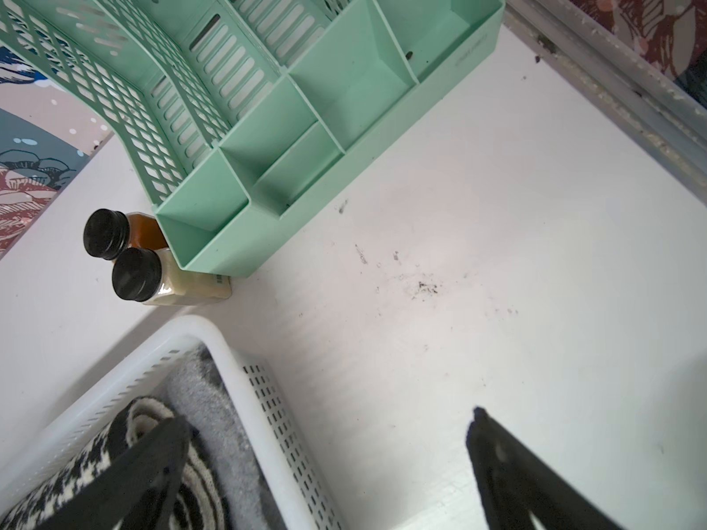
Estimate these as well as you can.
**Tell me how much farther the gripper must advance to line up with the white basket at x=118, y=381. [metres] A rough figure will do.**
Roughly 0.11 metres

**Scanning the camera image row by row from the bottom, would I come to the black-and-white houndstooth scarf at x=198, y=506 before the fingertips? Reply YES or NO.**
YES

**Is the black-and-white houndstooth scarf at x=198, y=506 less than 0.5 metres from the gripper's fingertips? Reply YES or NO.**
YES

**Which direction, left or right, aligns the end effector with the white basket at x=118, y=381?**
Left

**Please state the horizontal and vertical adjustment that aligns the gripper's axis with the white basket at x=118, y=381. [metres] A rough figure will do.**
Left 0.17 metres; down 0.10 metres

